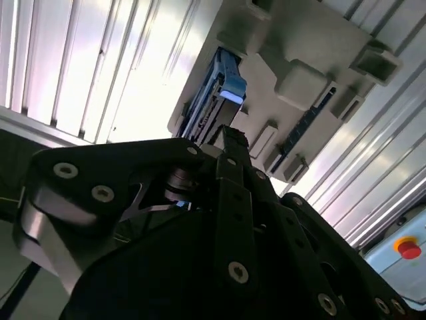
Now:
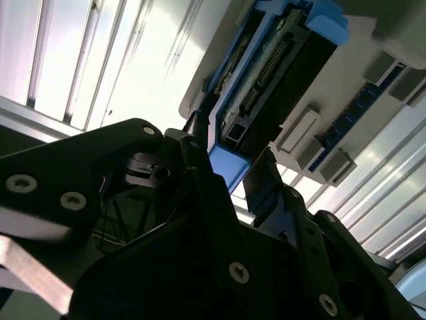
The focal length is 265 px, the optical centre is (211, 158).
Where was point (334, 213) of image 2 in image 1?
hidden
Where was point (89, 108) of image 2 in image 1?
[98, 126]
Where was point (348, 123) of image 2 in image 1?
[297, 135]
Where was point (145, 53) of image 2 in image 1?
[140, 85]
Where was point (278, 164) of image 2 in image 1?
hidden
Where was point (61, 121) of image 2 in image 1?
[77, 136]
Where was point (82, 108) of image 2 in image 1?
[93, 126]
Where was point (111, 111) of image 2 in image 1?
[115, 128]
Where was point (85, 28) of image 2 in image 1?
[94, 68]
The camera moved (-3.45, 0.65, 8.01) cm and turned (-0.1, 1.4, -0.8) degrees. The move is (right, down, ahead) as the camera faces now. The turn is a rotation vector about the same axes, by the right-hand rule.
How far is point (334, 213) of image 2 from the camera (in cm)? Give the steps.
In image 1: hidden, so can't triangulate
Estimated depth ≈ 36.9 cm
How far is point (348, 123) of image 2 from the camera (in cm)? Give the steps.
In image 1: (297, 135)
Lens distortion: small
Corrected for the turn = (297, 135) rotated by (0.1, -1.4, 0.8) degrees = (290, 136)
Parallax in x = 290 − 348 = -58 px
Pixels from centre = 290 − 211 = 79 px
Depth = (focal length × move right − pixels from centre × move ahead) / parallax = (265 × (-3.45) − 79 × 8.01) / (-58) = (-914.25 − 632.79) / (-58) = -1547.04 / (-58) = 26.7 cm
